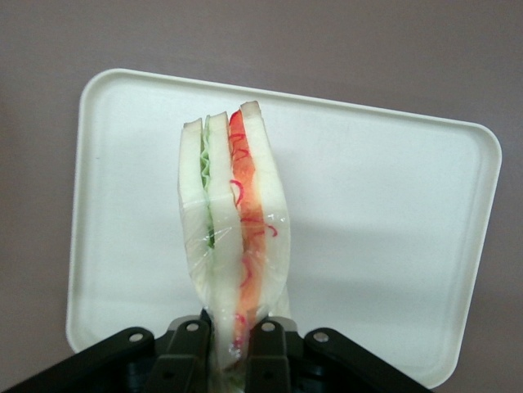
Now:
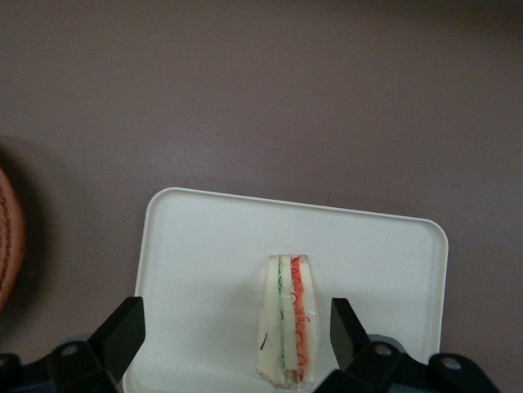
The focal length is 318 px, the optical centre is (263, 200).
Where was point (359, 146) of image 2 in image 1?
[390, 13]
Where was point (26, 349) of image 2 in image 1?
out of view
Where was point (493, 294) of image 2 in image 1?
out of view
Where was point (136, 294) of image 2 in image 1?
[74, 224]
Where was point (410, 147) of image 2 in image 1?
[465, 17]
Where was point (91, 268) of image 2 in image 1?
[9, 186]
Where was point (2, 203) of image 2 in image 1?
out of view
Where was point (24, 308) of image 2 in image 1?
out of view
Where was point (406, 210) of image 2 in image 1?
[448, 111]
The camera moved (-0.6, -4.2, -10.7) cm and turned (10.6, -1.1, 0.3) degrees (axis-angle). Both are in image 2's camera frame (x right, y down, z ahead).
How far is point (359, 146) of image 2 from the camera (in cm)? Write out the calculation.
Same point in image 1: (390, 13)
Lens distortion: small
With the camera's turn undone = (390, 13) rotated by (-10.6, 1.1, -0.3) degrees = (385, 84)
Parallax in y = 84 - 146 = -62 px
Pixels from centre = 84 - 200 = -116 px
Depth = (focal length · move down - pixels from centre · move ahead) / parallax = (318 · (-4.2) - (-116) · (-10.7)) / (-62) = (-1335.6 - 1241.2) / (-62) = -2576.8 / (-62) = 41.6 cm
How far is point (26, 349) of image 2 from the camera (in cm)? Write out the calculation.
Same point in image 1: out of view, so can't triangulate
Estimated depth ≈ 37.6 cm
